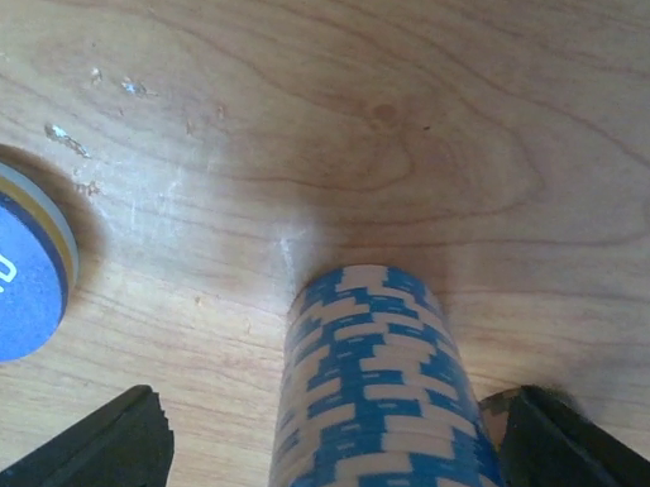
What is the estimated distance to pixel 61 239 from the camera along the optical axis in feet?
0.36

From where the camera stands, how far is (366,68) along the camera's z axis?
98 mm

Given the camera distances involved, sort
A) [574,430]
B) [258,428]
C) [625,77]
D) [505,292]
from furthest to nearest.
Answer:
[258,428] > [505,292] > [625,77] > [574,430]

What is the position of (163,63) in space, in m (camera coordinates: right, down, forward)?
(-0.032, -0.036, 0.099)

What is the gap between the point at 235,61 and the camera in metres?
0.10

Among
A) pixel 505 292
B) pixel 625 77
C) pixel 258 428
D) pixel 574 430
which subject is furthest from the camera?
pixel 258 428

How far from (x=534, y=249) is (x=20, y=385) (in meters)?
0.14

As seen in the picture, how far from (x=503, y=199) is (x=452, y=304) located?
1.15 inches

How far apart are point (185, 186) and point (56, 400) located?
3.10 inches

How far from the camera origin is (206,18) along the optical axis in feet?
0.31

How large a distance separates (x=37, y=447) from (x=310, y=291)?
0.335ft

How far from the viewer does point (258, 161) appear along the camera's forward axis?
10.8 cm

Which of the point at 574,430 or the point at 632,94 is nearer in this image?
the point at 574,430

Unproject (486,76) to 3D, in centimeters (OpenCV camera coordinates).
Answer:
(3.2, -3.4, 9.8)

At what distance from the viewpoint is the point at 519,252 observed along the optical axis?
116 mm

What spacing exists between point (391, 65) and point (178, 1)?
0.141 feet

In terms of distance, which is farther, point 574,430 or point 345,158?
point 345,158

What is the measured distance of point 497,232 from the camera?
0.372 ft

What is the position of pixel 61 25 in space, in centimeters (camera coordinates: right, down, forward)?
(-5.2, -4.3, 9.6)

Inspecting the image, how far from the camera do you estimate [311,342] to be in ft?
0.32

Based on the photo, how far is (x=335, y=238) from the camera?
115 millimetres

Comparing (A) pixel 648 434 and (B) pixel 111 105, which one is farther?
(A) pixel 648 434

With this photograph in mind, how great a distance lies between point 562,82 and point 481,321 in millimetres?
59
